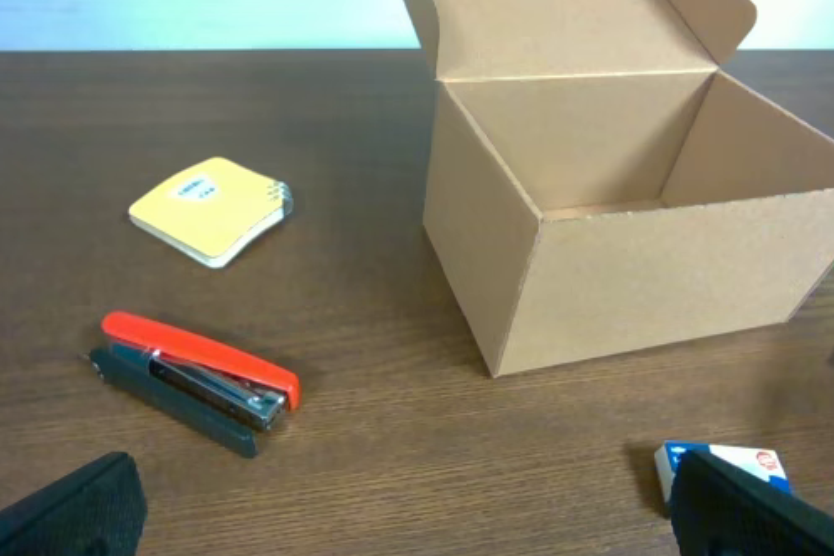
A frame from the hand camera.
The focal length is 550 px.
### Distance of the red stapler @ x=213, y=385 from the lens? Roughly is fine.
25 cm

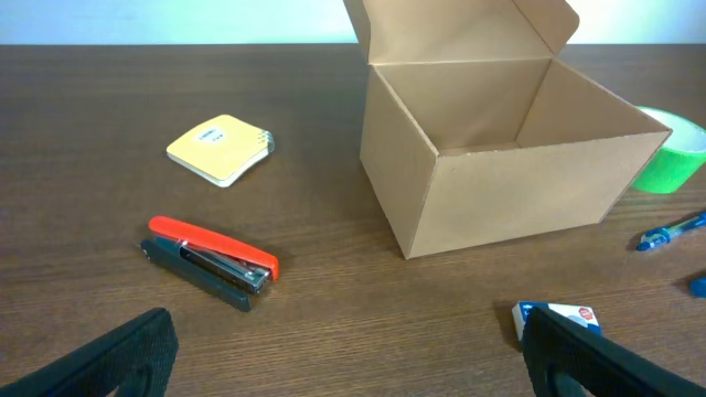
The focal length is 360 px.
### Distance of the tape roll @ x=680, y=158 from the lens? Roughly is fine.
34 cm

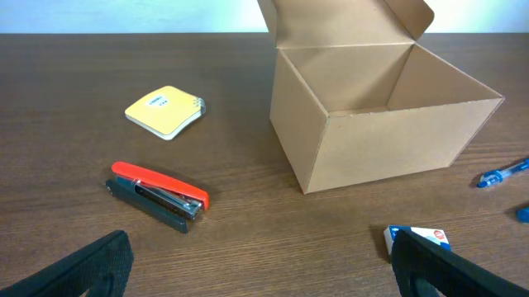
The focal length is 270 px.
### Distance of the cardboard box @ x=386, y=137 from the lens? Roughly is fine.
25 cm

